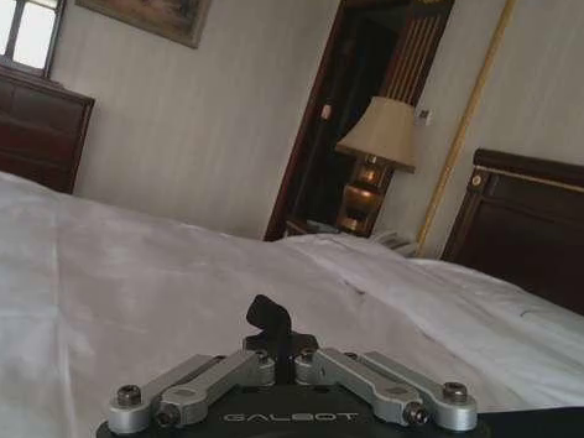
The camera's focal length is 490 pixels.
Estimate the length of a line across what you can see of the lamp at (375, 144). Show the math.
True size ≈ 69.4 cm
Opposite edges: (375, 97), (375, 220)
Size in pixels = 220 - 97 = 123 px
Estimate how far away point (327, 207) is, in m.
3.85
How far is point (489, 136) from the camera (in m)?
2.26
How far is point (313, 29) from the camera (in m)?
3.62
